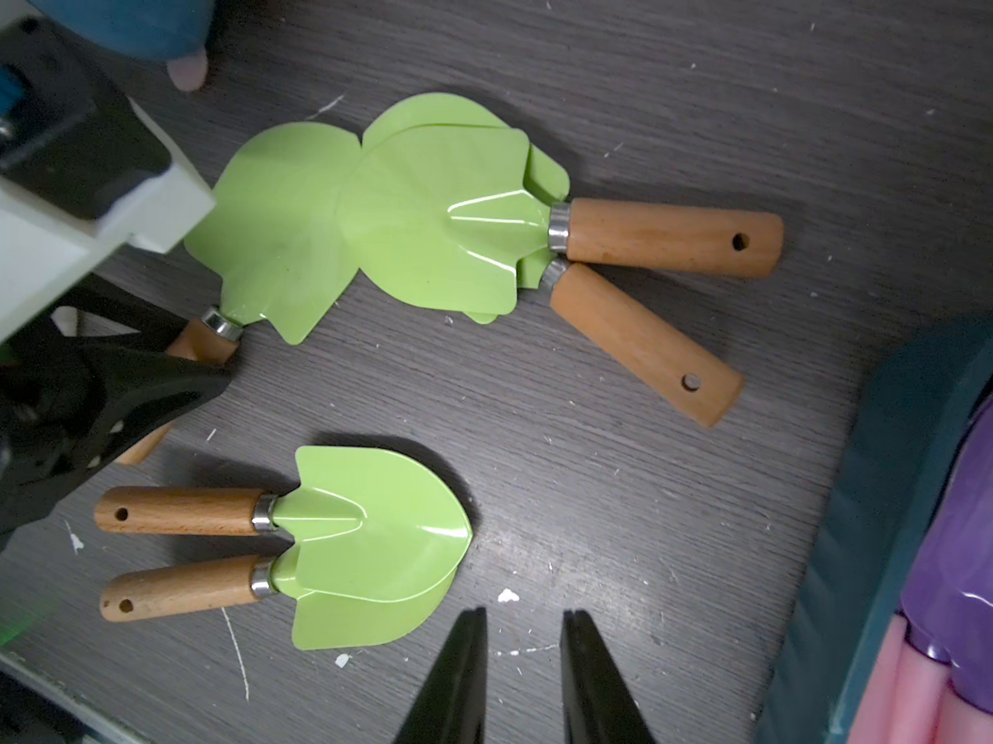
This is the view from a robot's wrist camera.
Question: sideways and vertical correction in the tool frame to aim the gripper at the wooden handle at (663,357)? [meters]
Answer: right 0.046m; up 0.026m

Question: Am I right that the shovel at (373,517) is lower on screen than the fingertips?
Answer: no

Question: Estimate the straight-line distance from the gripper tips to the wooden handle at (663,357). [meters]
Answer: ~0.099m

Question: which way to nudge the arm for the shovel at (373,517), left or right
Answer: left

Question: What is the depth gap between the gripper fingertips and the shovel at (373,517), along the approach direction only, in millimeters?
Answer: ~106mm

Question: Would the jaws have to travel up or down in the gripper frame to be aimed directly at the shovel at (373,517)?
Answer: down

